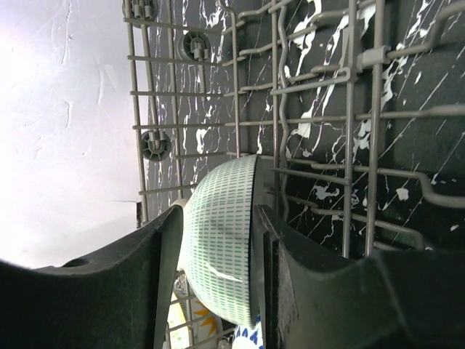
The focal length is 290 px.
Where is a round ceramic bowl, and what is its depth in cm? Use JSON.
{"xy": [215, 249], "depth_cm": 15.1}
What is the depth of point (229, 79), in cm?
28.3
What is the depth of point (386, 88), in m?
0.146
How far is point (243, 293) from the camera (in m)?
0.142
